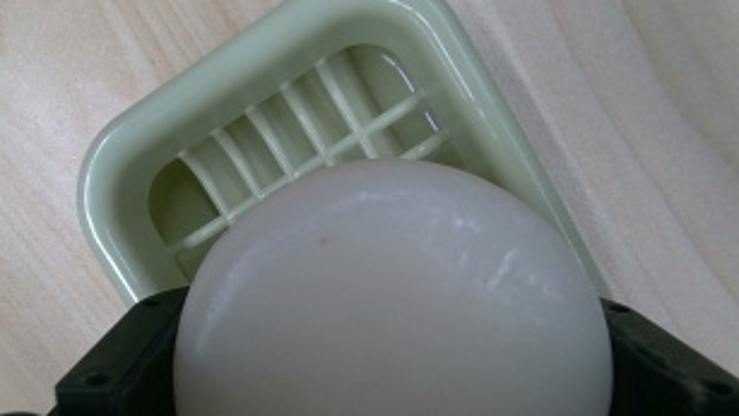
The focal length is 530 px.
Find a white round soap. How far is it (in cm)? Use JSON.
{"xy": [393, 359], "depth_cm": 7.2}
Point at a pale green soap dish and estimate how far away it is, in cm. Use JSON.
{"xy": [347, 82], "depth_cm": 11.0}
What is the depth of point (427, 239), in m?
0.070
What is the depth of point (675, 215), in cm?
12.5
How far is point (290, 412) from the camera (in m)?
0.075
